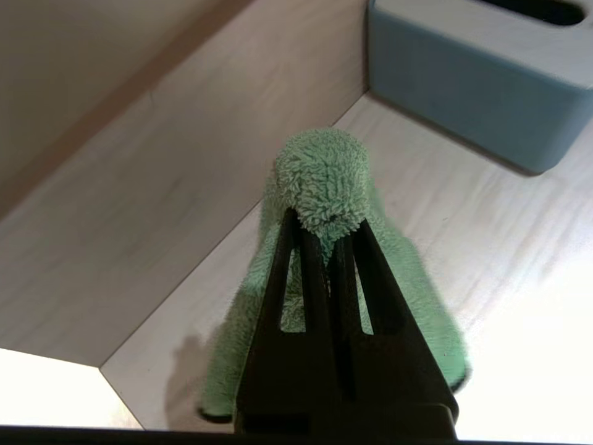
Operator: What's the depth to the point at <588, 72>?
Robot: 22.8 cm, roughly.
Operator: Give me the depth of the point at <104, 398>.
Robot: Around 27.9 cm.
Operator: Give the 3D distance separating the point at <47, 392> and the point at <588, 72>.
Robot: 41.5 cm or so.
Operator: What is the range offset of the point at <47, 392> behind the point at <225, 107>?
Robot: Something like 5.6 cm.
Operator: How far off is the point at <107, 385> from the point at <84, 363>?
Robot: Approximately 2.7 cm.
